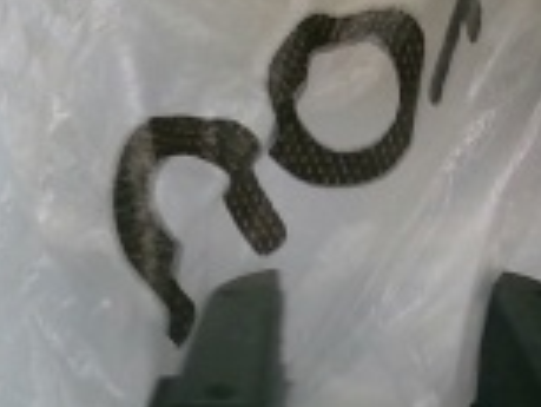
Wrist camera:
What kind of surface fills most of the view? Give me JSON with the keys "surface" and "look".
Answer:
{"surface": "plastic film", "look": "pale, shiny and wrinkled"}
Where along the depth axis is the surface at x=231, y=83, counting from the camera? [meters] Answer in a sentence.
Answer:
The image puts the surface at x=231, y=83 at a depth of 0.120 m.
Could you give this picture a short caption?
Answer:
Dark gripper fingers near pale, wrinkled plastic with dark, speckled curved shapes on it.
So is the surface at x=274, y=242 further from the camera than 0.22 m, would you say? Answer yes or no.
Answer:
No.
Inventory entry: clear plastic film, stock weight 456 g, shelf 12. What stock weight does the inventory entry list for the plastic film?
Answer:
456 g
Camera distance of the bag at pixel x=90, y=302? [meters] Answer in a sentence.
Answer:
From the viewpoint of this photo, the bag at pixel x=90, y=302 is 0.108 m away.
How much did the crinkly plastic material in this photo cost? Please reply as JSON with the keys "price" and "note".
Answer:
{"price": null, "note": "The price can't be told from the photo."}
